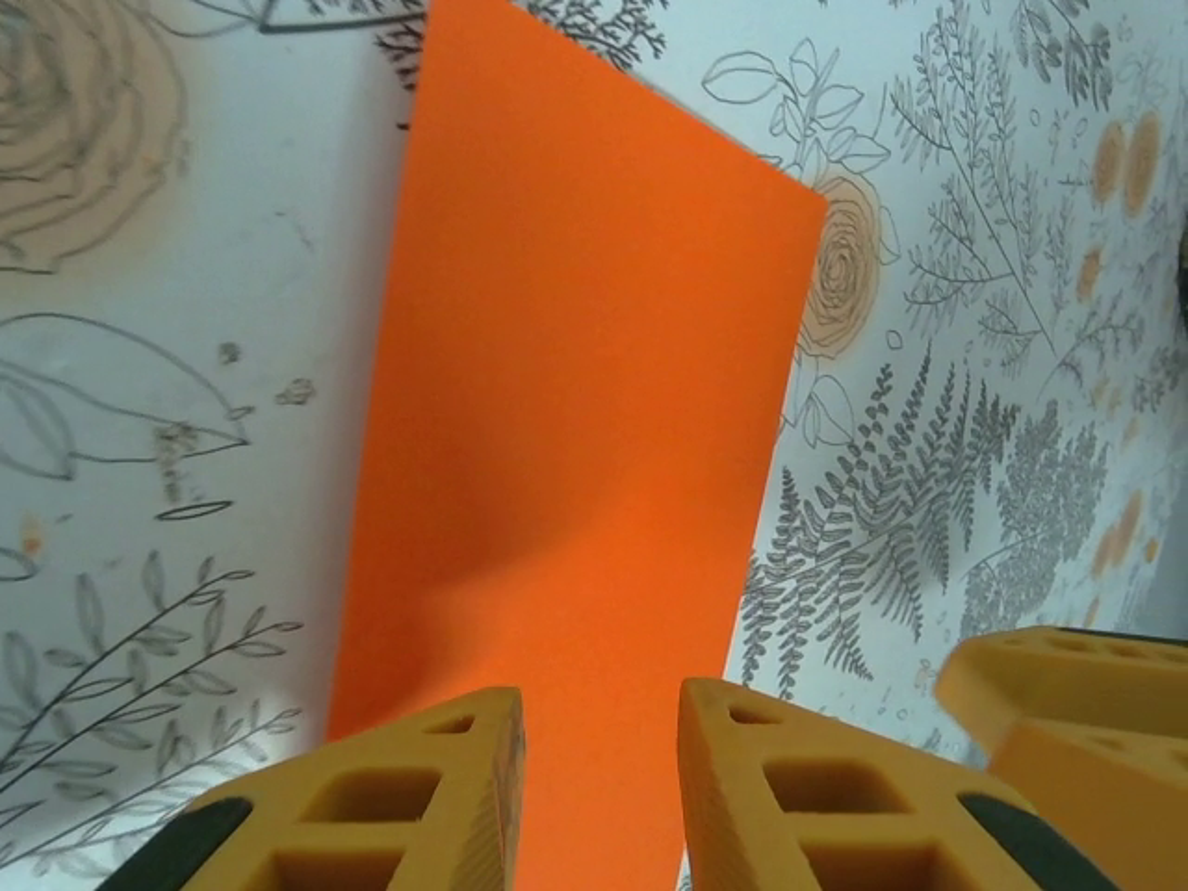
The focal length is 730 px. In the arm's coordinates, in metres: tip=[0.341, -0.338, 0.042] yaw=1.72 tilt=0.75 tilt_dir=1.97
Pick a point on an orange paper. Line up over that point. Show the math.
Orange paper: at (604, 260)
Going straight down, the gripper lands at: (483, 638)
Offset right in the picture ≈ 0.026 m
Offset up in the picture ≈ 0.056 m
Picture right, in the arm's axes = (cos(yaw), sin(yaw)) = (cos(1.72), sin(1.72)) = (-0.149, 0.989)
Picture up, in the arm's axes = (-sin(yaw), cos(yaw)) = (-0.989, -0.149)
Move = offset right × picture right + offset up × picture up = 0.026 × (-0.149, 0.989) + 0.056 × (-0.989, -0.149) = (-0.059, 0.017) m
Target = tip + move = (0.341, -0.338) + (-0.059, 0.017) = (0.282, -0.321) m
Distance to move = √((-0.059)² + 0.017²) = 0.061 m
Already lined up (within 0.02 m)? 0.061 ≥ 0.02, so no
